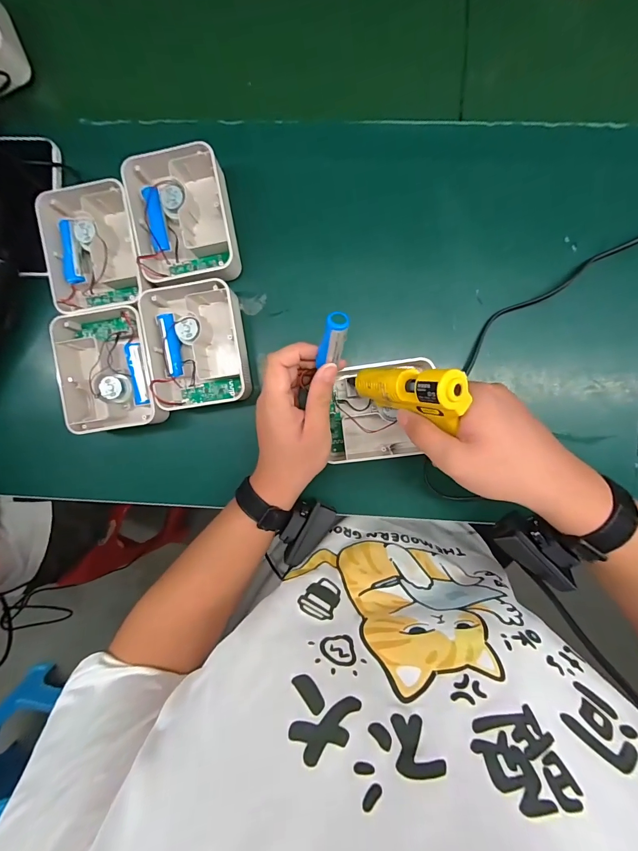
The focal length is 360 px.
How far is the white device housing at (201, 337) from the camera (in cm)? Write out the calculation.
Opposite edges: (184, 283), (204, 407)
Actual span ≈ 13.8 cm
Span in the image = √((204 - 184)² + (407 - 283)²) = 126 px
Depth = focal length · actual span / span in the image = 360 · 13.8 / 126 = 39.4 cm
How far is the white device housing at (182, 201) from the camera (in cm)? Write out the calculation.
Opposite edges: (164, 149), (191, 280)
Actual span ≈ 14.6 cm
Span in the image = √((191 - 164)² + (280 - 149)²) = 134 px
Depth = focal length · actual span / span in the image = 360 · 14.6 / 134 = 39.2 cm
